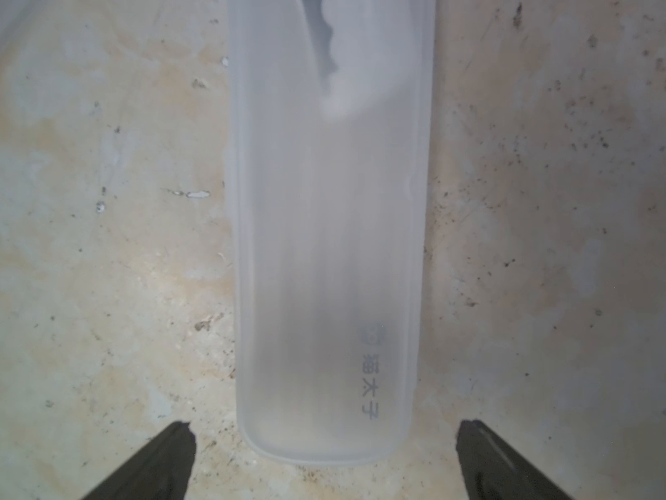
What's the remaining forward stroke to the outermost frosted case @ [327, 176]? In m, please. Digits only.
0.062
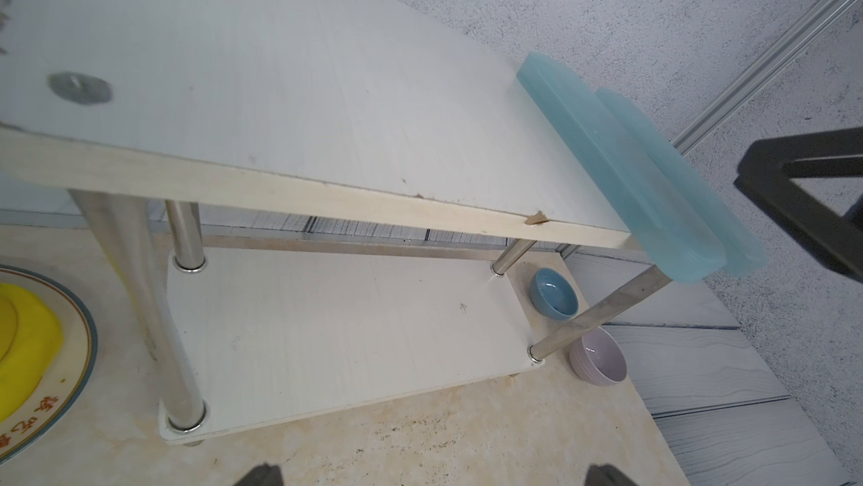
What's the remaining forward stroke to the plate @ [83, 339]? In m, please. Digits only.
0.202
